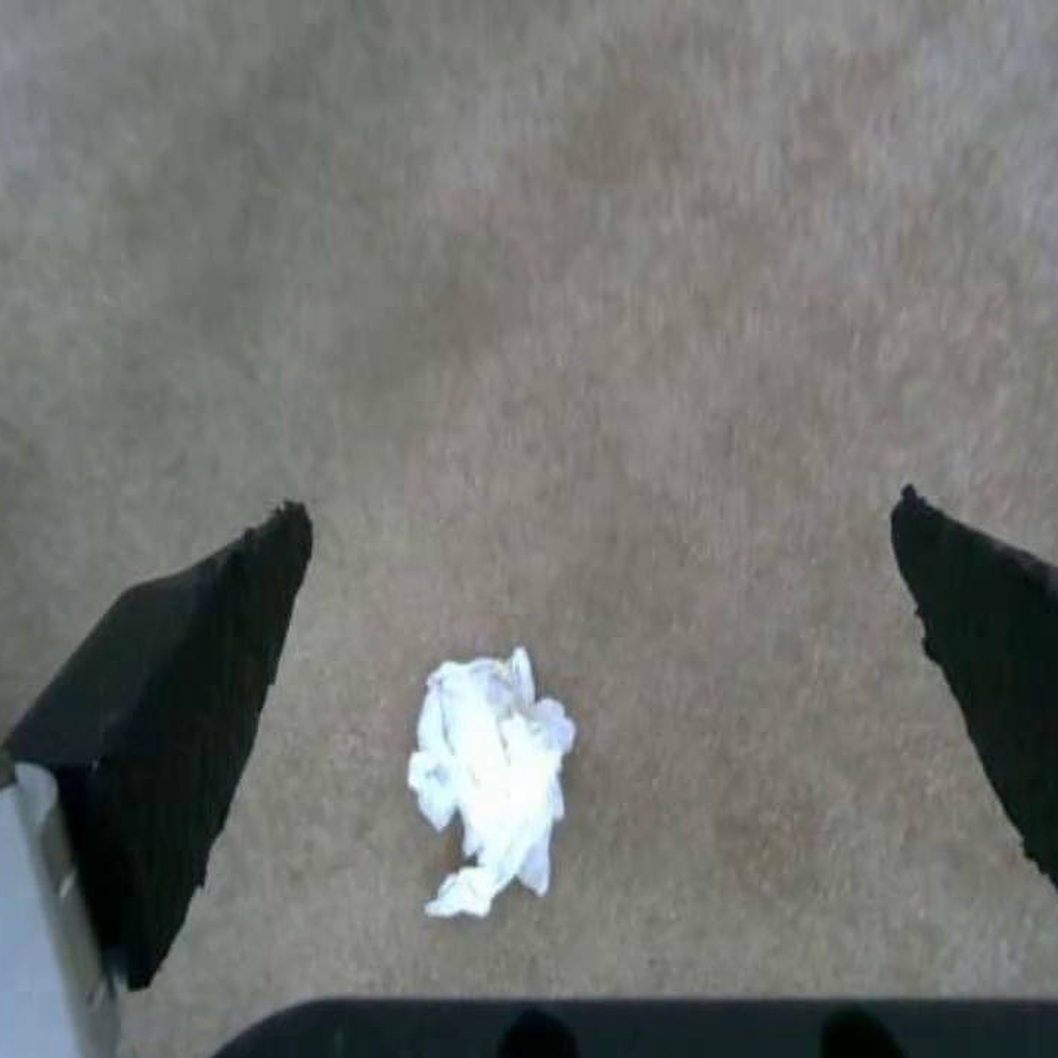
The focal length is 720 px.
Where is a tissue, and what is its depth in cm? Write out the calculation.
Position in the image: (492, 784)
Endpoints: (406, 771), (562, 795)
Span in pixels = √((562 - 406)² + (795 - 771)²) = 158 px
True span ≈ 7.2 cm
Distance = focal length · true span / span in pixels = 720 · 7.2 / 158 = 32.8 cm
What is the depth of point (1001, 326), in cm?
37.8
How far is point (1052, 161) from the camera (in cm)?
39.4
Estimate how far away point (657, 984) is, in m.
0.326
